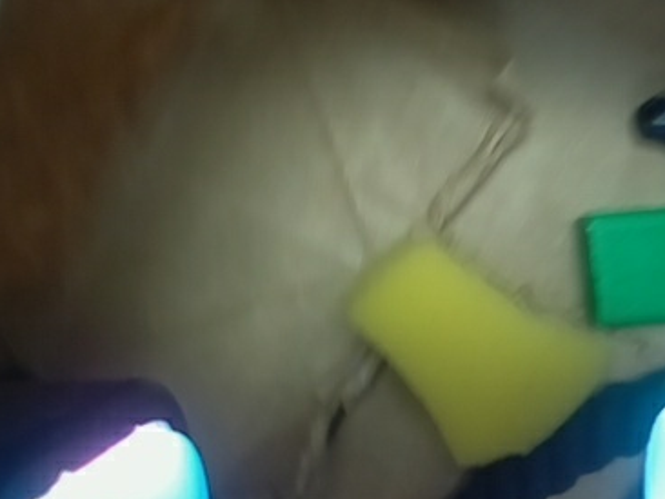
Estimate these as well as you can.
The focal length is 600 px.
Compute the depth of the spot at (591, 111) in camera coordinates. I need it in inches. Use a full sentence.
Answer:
In this image, the depth of the spot at (591, 111) is roughly 6.1in.
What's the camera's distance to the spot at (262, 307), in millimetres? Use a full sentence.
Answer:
The z-distance from the camera to the spot at (262, 307) is 170mm.
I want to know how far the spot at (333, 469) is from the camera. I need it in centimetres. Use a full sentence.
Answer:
Seen from the camera, the spot at (333, 469) lies at a depth of 16.7cm.
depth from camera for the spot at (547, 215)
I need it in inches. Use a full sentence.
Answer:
From the viewpoint of this photo, the spot at (547, 215) is 6.2in away.
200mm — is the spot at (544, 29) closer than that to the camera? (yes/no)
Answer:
Yes
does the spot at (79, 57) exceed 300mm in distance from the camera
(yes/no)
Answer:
No
